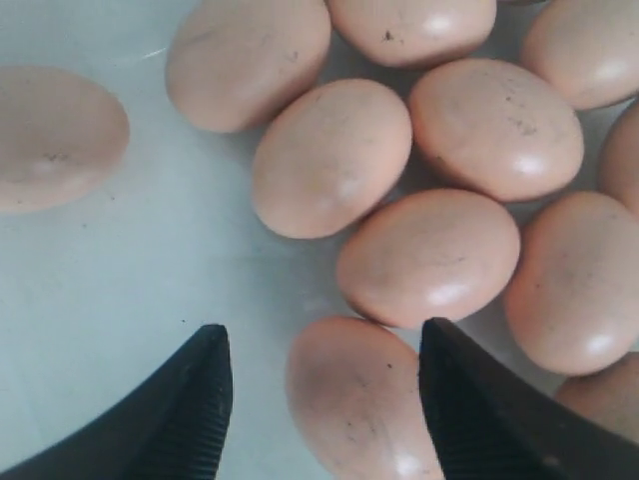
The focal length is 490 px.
(1) How far and in which direction is the speckled egg from the gripper's fingertips? Give it as x, y, z in inches using camera axes x right, y down, z forward.
Solution: (2.0, -2.4, 1.0)
(2) What is the position of the brown eggs relative to the gripper's fingertip point, as x, y, z in inches with camera axes x right, y down, z forward?
Solution: (0.4, 0.6, 0.5)
